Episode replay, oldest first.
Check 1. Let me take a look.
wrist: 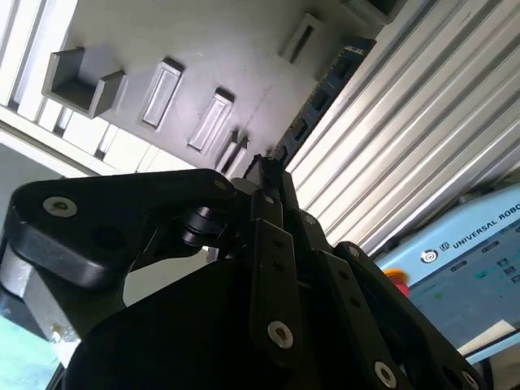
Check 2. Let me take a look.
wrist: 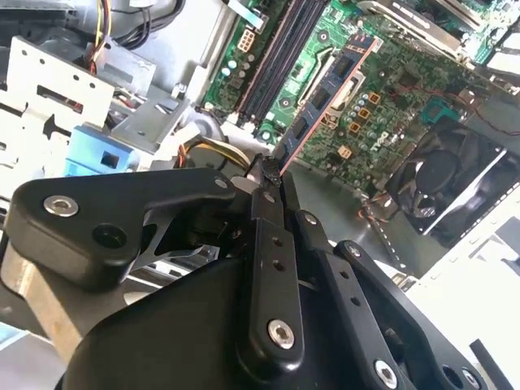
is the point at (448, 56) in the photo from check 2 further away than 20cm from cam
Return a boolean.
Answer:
True
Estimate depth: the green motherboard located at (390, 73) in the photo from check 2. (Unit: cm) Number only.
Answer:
34
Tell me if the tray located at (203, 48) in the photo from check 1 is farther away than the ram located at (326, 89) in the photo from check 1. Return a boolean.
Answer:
True
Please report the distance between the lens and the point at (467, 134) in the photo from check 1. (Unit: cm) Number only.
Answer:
30
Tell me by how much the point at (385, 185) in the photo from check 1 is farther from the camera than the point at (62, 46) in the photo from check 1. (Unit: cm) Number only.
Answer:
7
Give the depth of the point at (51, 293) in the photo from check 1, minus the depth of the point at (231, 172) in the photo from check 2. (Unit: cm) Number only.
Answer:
-34
